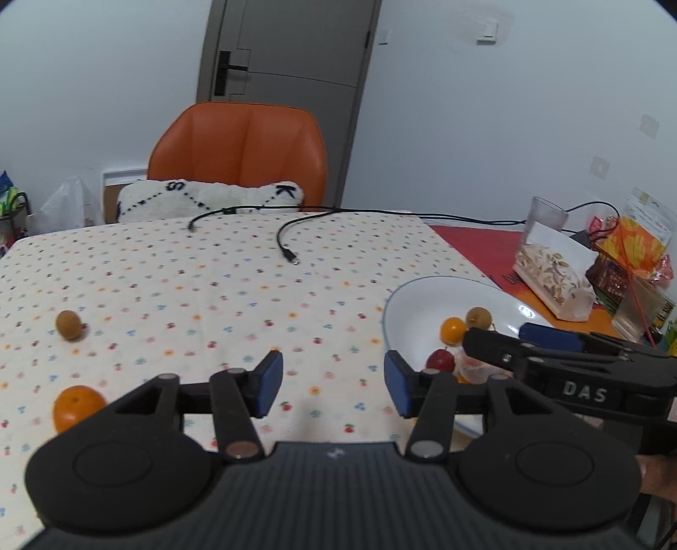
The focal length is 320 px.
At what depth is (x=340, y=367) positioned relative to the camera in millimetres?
246

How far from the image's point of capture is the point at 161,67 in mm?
1066

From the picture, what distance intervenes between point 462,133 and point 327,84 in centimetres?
85.5

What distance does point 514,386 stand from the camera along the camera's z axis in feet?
0.282

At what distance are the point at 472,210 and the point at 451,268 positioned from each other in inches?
27.53

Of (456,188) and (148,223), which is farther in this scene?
(456,188)

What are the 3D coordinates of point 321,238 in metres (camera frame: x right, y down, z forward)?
(-0.020, -0.062, 0.439)

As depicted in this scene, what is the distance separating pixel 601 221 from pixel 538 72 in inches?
19.50

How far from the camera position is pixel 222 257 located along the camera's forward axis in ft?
1.153

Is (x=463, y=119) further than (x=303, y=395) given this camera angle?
Yes

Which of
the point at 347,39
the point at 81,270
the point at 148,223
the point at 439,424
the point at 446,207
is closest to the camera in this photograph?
the point at 439,424

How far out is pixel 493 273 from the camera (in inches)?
17.96

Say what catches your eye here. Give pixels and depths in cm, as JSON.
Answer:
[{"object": "round orange mandarin", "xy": [78, 407], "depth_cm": 12.6}]

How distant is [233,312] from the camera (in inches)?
10.87

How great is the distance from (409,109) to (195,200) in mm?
1043

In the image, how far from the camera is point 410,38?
3.660 ft

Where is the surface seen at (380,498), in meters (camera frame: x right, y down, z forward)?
(0.008, 0.038, 0.046)

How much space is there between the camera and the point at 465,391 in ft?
0.302
